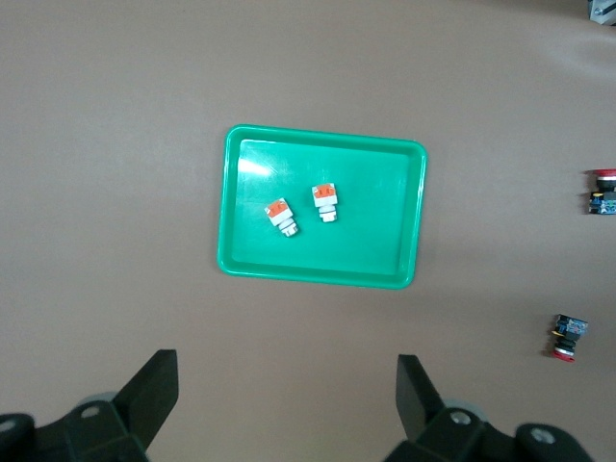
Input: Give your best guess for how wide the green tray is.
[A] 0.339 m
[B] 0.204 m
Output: [A]
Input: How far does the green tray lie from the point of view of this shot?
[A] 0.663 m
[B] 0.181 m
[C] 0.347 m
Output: [A]
